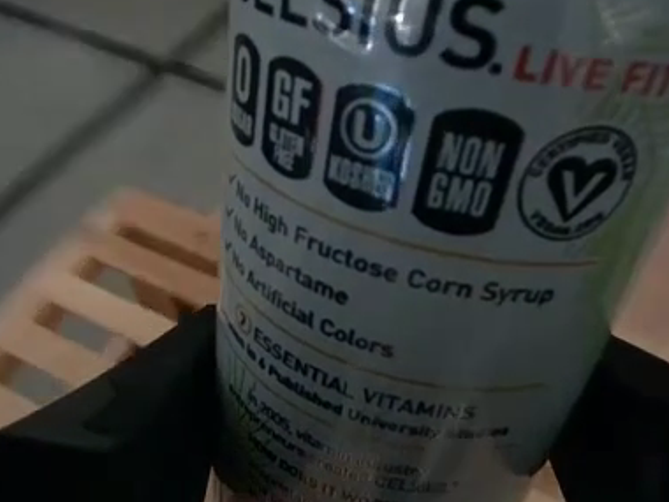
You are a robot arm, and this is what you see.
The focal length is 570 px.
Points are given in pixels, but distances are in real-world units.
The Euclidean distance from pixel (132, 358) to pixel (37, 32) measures 249.4 centimeters.
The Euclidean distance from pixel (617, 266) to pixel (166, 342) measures 6.2 centimeters.
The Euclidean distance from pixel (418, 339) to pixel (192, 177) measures 172.6 centimeters.
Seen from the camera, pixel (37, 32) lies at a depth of 214.7 centimeters.
